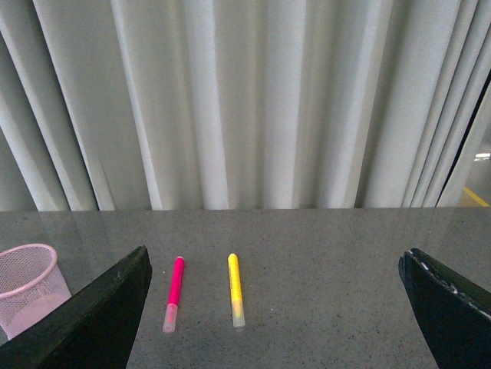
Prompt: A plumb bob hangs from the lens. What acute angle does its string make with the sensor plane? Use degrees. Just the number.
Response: 27

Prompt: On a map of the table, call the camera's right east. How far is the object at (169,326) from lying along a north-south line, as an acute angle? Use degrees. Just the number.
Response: 3

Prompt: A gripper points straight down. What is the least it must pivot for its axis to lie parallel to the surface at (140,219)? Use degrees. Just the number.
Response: 90

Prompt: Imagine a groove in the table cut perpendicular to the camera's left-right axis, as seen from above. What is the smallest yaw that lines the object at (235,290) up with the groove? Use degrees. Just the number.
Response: 5

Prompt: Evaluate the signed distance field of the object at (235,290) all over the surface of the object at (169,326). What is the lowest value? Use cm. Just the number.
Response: 7

